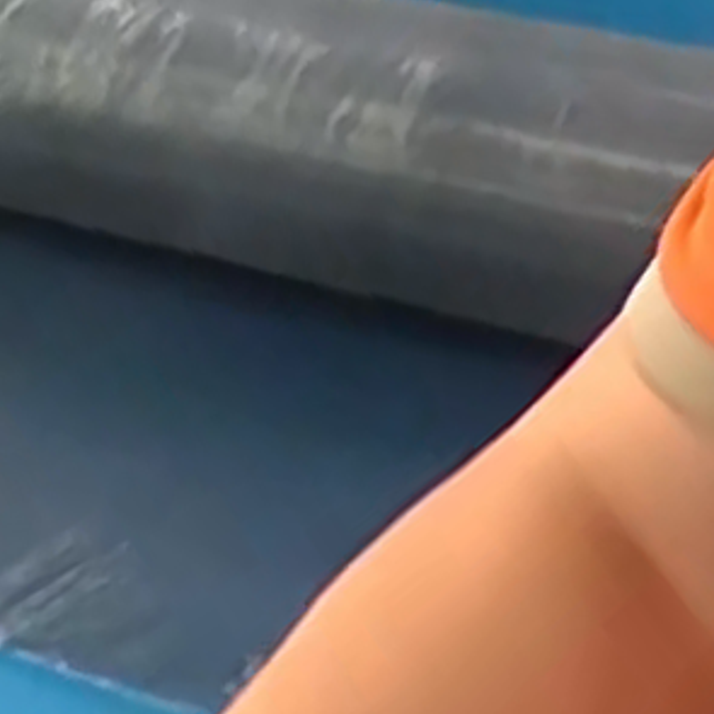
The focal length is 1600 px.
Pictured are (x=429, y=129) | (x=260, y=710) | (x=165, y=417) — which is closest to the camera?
(x=260, y=710)

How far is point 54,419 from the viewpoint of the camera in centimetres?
103.2

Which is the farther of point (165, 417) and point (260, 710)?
point (165, 417)

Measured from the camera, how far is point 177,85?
1.019 metres

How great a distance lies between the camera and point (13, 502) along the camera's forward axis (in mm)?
1036

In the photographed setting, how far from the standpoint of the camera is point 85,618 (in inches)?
36.26

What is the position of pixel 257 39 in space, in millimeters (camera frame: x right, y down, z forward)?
(-62, -199, 1017)

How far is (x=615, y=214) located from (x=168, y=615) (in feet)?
1.226

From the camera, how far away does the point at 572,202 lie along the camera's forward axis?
99.5 cm

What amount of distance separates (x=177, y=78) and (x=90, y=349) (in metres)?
0.179

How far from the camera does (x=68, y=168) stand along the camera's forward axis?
1.023 meters

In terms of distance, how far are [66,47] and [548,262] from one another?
346mm

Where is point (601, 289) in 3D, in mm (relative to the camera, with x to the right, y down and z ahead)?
(161, -45, 1052)

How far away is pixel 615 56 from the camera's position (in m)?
0.949

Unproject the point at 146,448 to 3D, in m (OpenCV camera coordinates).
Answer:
(-0.136, 0.060, 1.045)

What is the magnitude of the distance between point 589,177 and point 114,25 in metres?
0.324

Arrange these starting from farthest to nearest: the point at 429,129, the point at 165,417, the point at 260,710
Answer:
the point at 165,417 > the point at 429,129 > the point at 260,710

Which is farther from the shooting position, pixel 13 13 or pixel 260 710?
pixel 13 13

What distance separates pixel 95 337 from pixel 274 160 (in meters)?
0.158

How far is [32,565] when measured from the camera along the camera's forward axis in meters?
0.938

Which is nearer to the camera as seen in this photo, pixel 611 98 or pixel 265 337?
pixel 611 98

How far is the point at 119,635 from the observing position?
3.010ft

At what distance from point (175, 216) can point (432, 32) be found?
19.8cm
